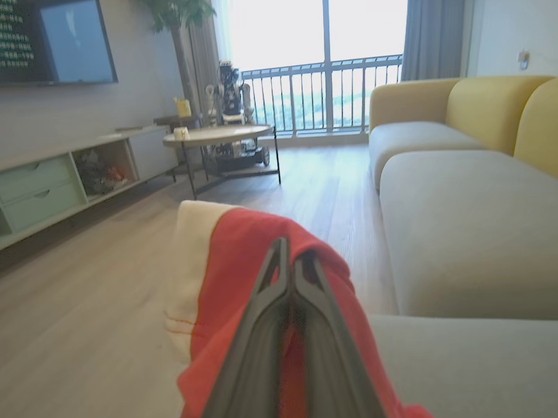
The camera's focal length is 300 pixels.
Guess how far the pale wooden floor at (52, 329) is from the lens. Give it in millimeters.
1112 millimeters.

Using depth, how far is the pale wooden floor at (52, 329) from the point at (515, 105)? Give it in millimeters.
~2162 millimeters

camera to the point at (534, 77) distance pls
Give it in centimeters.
129 centimeters or so.

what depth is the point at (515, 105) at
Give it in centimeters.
Around 131 centimeters.

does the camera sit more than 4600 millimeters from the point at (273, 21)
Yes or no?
No

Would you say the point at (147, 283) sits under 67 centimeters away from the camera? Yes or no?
No

